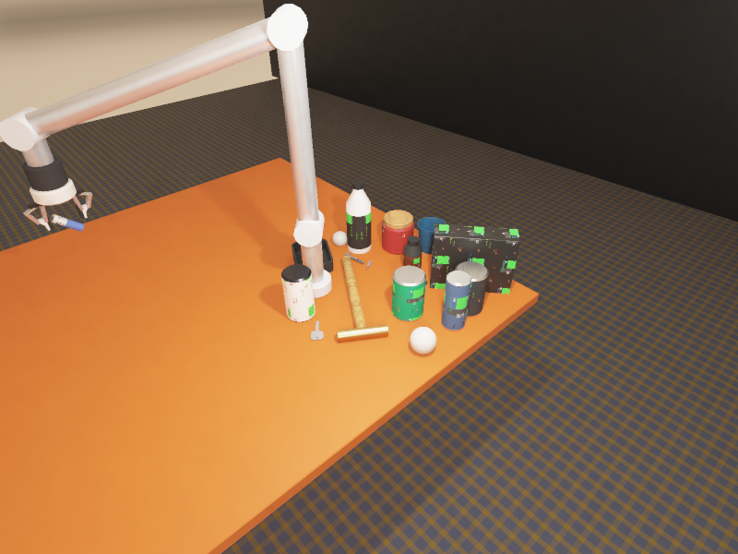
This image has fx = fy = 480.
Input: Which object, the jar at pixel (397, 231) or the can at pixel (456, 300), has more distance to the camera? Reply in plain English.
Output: It's the jar.
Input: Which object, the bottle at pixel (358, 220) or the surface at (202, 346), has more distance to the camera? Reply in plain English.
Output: It's the bottle at pixel (358, 220).
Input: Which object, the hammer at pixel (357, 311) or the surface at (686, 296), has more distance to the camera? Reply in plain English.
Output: It's the surface at (686, 296).
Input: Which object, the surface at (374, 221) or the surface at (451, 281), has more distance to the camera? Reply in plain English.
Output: It's the surface at (374, 221).
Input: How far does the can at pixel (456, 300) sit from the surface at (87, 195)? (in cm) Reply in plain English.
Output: Around 85.1 centimetres.
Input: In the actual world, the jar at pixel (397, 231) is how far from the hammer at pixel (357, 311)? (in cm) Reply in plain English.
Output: Around 28.2 centimetres, point to point.
